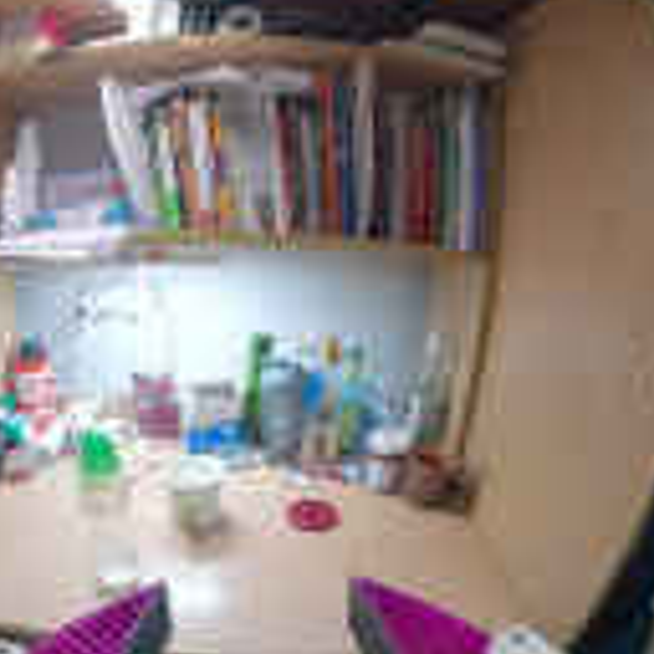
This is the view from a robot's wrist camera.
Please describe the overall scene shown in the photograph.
The photograph shows a light wood-coloured desk with a shelf full of books and papers above it. Assorted bottles, mugs, a jar and other items stand on the desk, mostly towards the back. Two gripper fingers with ribbed magenta surfaces are visible at the bottom edge of the view.
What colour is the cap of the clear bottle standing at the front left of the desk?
Green.
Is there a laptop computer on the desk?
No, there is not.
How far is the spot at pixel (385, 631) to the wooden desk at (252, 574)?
55.0 cm
